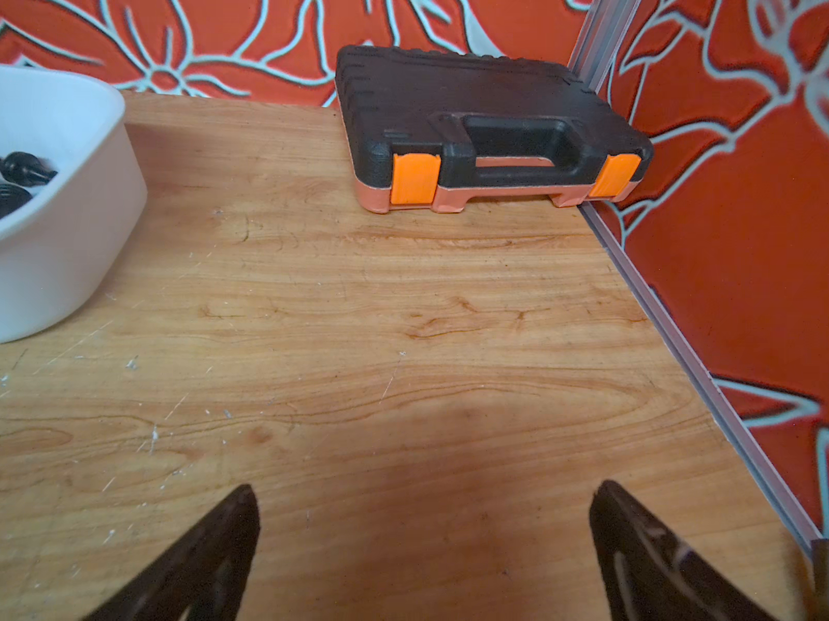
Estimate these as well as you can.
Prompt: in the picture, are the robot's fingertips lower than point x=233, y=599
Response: no

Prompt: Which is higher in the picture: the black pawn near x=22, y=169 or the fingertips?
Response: the black pawn near x=22, y=169

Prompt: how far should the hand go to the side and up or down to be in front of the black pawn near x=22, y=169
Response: left 27.5 cm and up 5.8 cm

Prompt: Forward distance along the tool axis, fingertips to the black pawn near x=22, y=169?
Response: 18.2 cm

